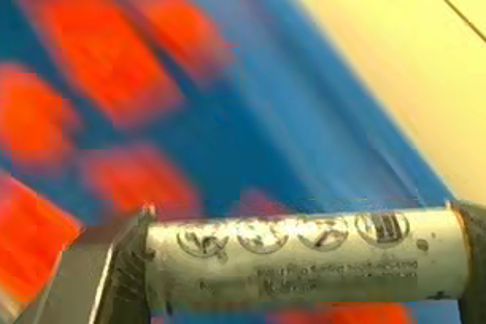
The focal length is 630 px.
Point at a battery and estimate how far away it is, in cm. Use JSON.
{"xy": [297, 261], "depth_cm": 9.0}
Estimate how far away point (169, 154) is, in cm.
22.2
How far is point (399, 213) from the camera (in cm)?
9.5
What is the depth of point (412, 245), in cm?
9.0
